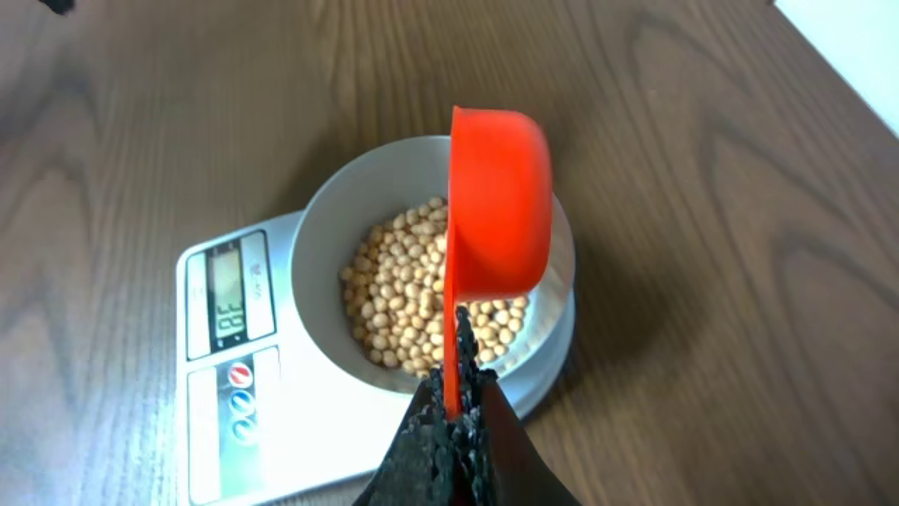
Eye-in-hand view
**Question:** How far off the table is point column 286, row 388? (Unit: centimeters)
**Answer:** 2.2 cm

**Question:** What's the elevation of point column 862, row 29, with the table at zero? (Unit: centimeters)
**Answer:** 2.8 cm

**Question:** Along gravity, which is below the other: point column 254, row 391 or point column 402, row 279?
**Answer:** Point column 254, row 391

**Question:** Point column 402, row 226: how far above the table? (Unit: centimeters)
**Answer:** 5.0 cm

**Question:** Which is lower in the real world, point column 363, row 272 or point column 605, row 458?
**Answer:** Point column 605, row 458

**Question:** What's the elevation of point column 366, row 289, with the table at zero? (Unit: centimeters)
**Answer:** 4.6 cm

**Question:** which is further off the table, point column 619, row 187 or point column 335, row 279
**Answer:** Point column 335, row 279

